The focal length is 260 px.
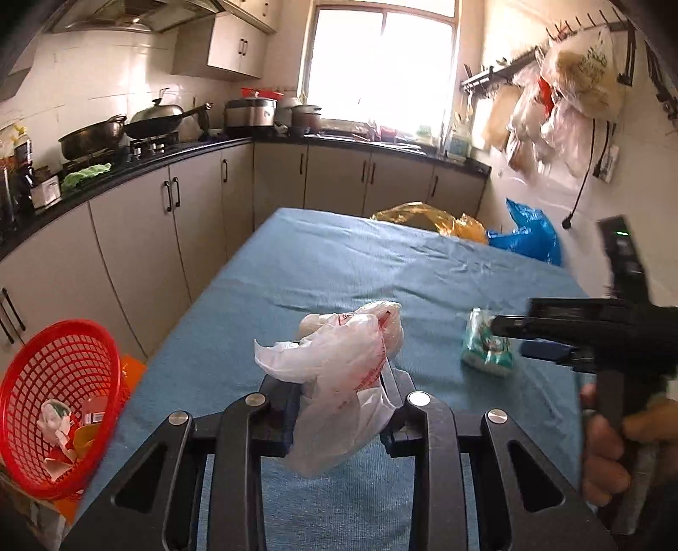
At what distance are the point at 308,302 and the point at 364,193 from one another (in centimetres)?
132.9

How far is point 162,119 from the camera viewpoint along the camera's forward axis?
0.799m

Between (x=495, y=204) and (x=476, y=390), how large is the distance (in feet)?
4.270

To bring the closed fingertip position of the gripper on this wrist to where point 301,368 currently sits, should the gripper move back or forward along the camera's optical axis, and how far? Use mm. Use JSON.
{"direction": "back", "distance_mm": 50}

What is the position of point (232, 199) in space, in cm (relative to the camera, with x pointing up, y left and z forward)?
(46.6, 59.5, 133.9)

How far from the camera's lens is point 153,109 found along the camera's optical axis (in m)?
0.782

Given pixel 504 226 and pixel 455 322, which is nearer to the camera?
pixel 455 322

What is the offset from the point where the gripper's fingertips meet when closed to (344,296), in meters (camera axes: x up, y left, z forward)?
(0.019, -0.008, 0.156)

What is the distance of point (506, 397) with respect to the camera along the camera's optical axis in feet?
0.617

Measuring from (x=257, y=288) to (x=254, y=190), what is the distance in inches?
58.75

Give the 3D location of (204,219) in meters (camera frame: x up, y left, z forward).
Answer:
(0.302, 0.645, 1.121)

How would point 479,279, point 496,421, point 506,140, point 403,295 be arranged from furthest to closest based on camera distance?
point 506,140
point 479,279
point 403,295
point 496,421

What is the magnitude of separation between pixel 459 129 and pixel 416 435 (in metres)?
1.987

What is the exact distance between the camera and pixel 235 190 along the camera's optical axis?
1.349m

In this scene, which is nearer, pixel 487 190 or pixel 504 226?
pixel 504 226

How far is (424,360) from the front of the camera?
0.223 m

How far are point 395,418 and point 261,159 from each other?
1.665 meters

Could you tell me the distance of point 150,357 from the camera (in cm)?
85.4

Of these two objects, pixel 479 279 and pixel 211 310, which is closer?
pixel 211 310

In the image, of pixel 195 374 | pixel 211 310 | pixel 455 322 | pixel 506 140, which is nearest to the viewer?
pixel 195 374

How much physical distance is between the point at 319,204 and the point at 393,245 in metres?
1.234

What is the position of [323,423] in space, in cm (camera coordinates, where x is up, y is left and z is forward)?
(-4.7, 0.5, 7.7)

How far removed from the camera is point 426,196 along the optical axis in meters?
1.413

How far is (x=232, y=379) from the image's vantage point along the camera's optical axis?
17.9 cm

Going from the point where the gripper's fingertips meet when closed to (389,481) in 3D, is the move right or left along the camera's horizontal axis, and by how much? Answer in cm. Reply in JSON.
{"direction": "right", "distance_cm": 3.4}

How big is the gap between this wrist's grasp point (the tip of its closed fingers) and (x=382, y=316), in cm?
2.9

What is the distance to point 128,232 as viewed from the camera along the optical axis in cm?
66.0
